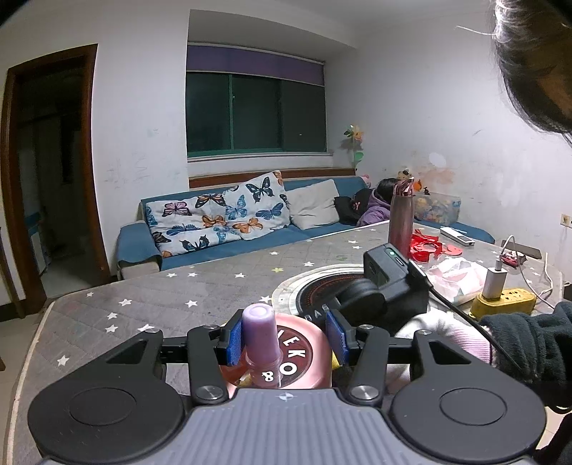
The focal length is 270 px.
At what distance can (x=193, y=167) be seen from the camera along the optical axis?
245.2 centimetres

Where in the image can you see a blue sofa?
(232,248)

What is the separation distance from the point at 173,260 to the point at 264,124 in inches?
81.87

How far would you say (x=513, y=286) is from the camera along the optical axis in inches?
17.28

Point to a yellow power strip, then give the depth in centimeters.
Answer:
(504, 303), 33.7 centimeters

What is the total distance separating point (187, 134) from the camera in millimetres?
2448

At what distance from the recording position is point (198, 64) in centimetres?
224.2

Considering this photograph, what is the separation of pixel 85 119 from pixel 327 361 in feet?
7.33

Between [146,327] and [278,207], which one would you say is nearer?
[146,327]

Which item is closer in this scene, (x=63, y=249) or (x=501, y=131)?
(x=501, y=131)

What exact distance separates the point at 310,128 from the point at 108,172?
2455 mm

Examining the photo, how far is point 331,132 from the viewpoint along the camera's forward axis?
3204 millimetres

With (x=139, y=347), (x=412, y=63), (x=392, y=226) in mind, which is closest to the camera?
(x=139, y=347)

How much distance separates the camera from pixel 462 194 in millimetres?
2070

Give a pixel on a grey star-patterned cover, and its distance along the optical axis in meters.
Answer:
[171,304], 0.451 meters

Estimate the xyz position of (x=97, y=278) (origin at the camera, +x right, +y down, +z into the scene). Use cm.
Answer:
(-191.8, 26.5, 215.0)

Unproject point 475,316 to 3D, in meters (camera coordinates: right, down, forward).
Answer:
(0.317, 0.109, 0.361)

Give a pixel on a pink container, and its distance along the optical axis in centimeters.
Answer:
[304,357], 13.4 centimeters

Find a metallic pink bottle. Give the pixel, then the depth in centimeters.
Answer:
[401,221], 58.6 centimeters

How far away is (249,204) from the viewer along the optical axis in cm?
205.5

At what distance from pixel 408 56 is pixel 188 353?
10.277ft

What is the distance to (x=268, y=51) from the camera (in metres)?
2.58

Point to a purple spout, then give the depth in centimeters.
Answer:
[259,327], 12.1 centimeters
